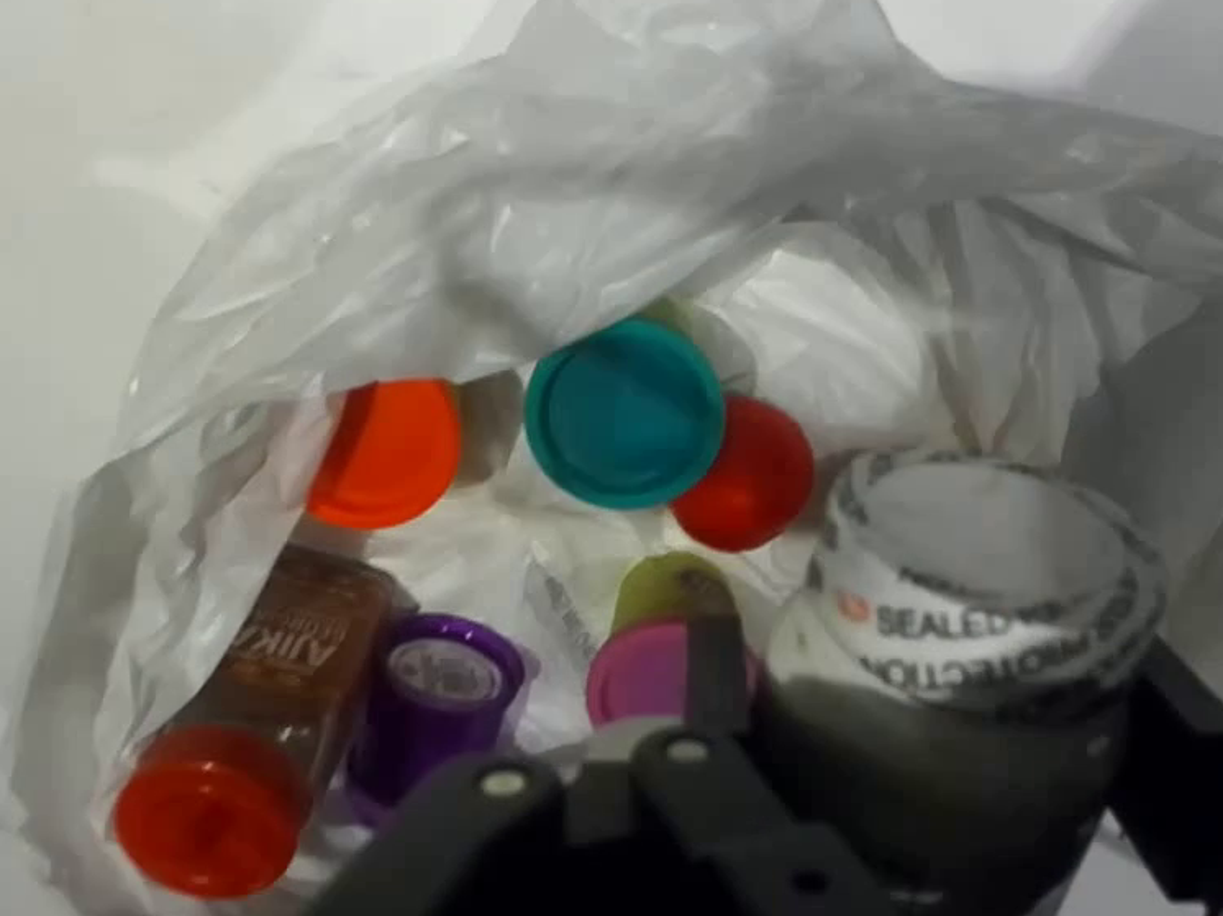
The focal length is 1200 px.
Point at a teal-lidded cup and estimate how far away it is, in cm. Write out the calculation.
Position in the image: (623, 394)
Edge pixels: (540, 463), (715, 375)
Size in pixels = sqrt((715 - 540)**2 + (463 - 375)**2) = 196 px
Actual size ~ 5.0 cm
Depth = focal length * actual size / size in pixels = 1200 * 5.0 / 196 = 30.6 cm
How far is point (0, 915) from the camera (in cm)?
45.1
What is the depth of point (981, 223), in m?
0.323
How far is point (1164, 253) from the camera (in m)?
0.303
